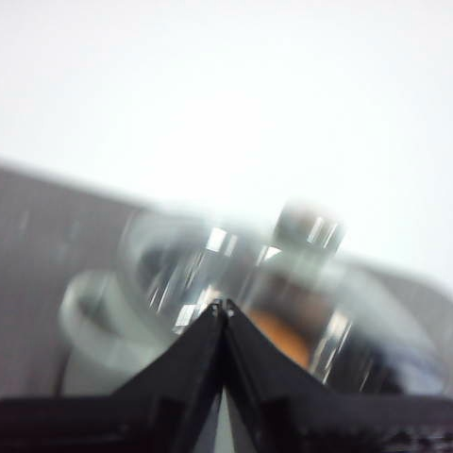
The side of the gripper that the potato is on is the right.
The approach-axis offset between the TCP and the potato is 17.5 centimeters.
